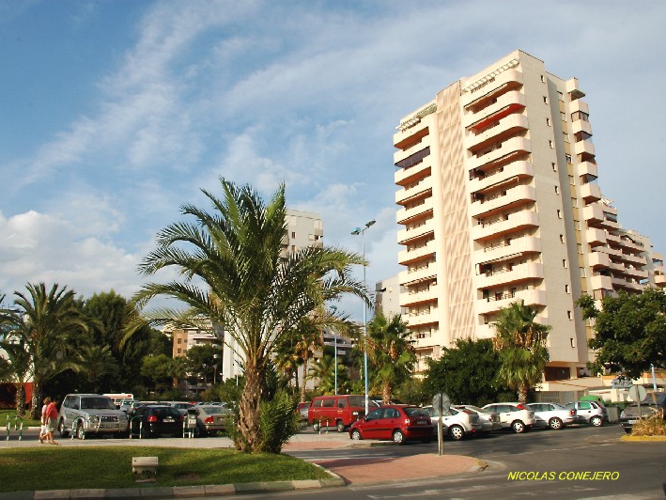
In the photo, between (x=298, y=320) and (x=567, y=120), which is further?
(x=567, y=120)

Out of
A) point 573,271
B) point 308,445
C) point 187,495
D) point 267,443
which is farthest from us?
point 573,271

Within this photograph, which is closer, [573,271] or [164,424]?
[164,424]

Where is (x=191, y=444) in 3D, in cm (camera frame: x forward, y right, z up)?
(2288, -536, -733)

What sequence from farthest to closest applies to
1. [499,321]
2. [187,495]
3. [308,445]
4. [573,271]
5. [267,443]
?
[573,271], [499,321], [308,445], [267,443], [187,495]

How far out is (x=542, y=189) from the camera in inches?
2243

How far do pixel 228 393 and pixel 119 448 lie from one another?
3143mm

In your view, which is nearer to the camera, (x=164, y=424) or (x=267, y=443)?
(x=267, y=443)

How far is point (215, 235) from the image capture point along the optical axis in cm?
1609

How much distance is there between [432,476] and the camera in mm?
14647

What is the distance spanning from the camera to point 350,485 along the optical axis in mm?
13216

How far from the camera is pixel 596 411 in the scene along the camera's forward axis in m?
36.8

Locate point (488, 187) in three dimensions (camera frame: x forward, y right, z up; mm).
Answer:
(58752, 14936, 5988)

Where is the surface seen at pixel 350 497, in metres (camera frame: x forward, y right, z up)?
(11.27, 0.33, -4.58)

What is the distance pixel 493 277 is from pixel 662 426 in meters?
33.7

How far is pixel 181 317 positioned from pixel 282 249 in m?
3.21

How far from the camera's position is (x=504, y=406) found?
32699 mm

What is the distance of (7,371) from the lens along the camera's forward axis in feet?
64.4

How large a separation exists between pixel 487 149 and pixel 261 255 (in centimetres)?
4976

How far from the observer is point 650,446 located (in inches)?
809

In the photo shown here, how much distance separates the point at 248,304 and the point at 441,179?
51.4 metres

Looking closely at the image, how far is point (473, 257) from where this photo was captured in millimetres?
59157

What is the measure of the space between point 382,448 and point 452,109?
47625mm
